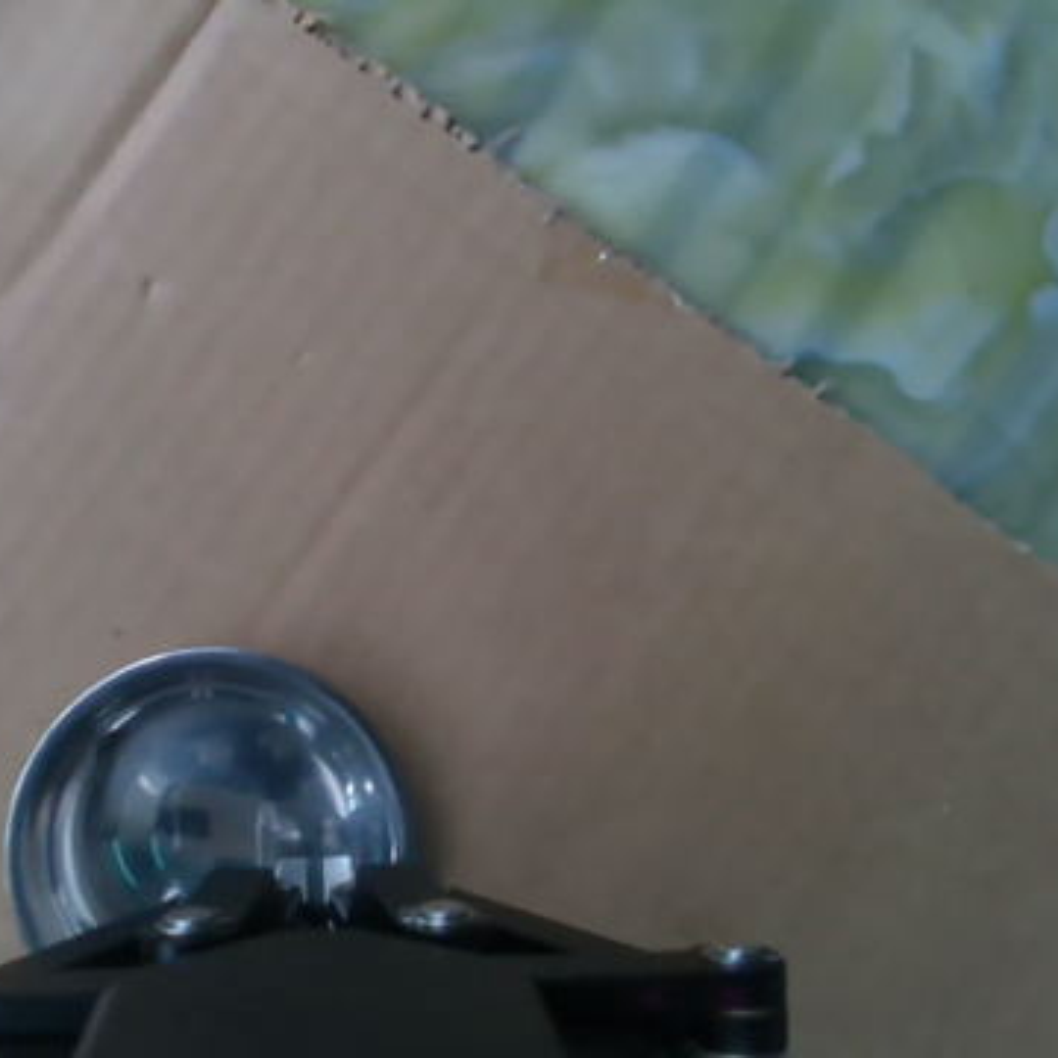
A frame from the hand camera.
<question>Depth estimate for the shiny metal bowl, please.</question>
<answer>approx. 24.9 cm</answer>
